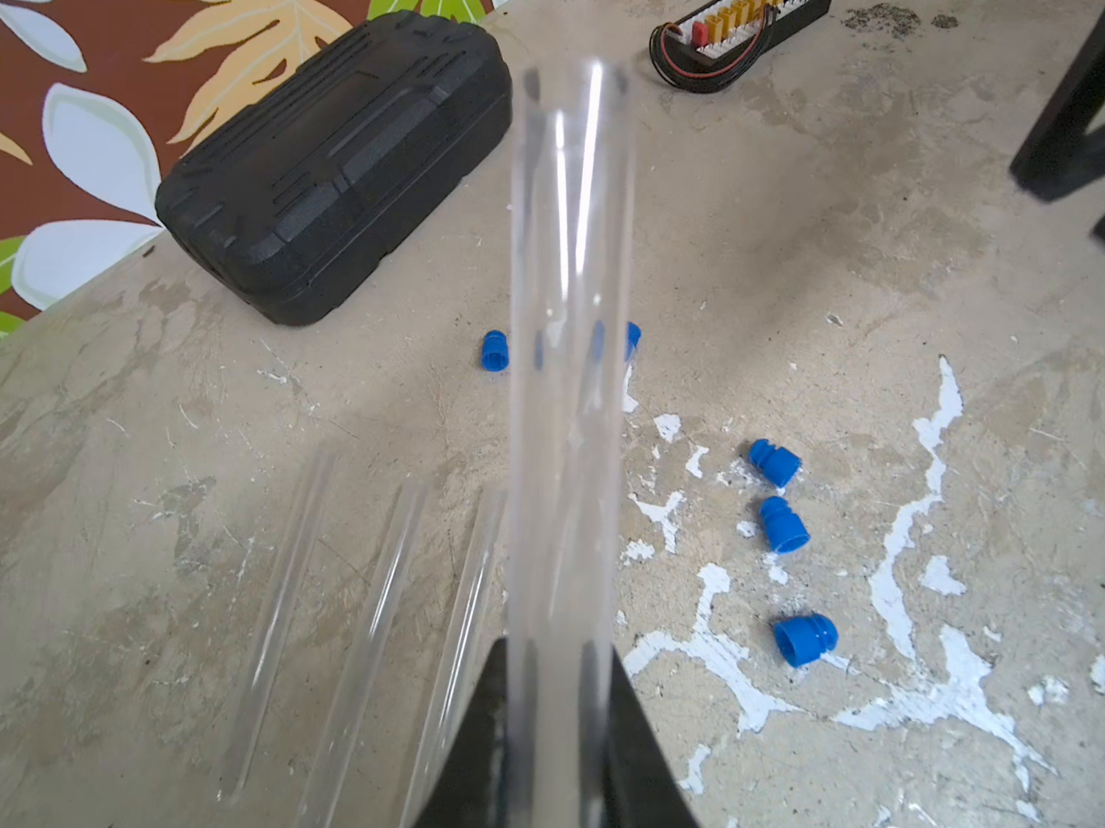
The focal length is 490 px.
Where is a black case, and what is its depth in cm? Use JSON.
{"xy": [307, 187], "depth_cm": 29.7}
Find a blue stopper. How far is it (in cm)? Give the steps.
Position in the image: (805, 636)
Endpoints: (779, 648), (835, 627)
Span in pixels = √((835 − 779)² + (648 − 627)²) = 60 px
Real span ≈ 2.3 cm
Depth = focal length × real span / span in pixels = 490 × 2.3 / 60 = 18.8 cm
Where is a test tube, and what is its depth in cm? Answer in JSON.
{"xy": [307, 508], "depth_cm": 26.9}
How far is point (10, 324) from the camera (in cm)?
39.5
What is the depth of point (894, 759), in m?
0.183
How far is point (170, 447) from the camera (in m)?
0.304
